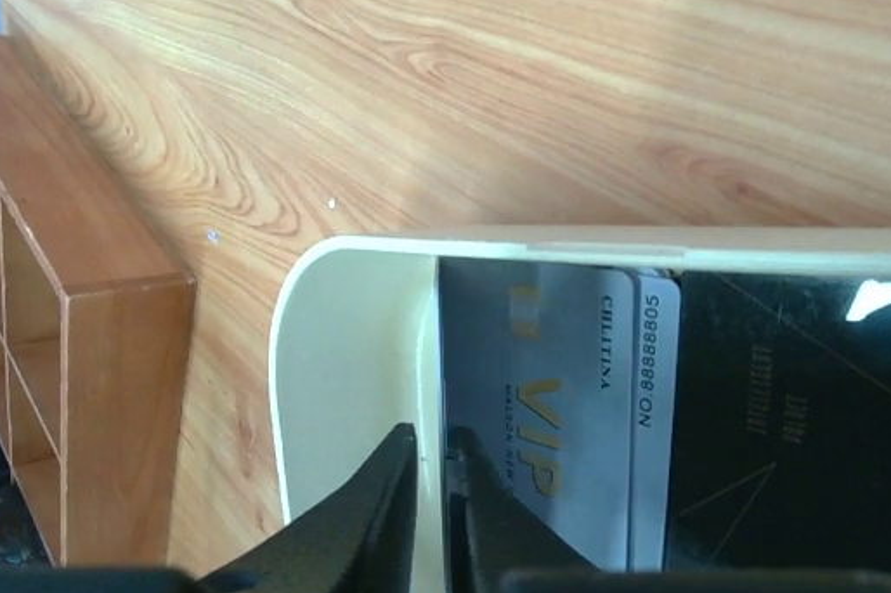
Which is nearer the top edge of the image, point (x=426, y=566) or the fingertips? the fingertips
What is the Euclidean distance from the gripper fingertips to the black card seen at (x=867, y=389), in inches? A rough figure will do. 3
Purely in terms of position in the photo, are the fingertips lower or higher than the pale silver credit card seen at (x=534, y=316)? lower
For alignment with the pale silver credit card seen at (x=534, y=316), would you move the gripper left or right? right
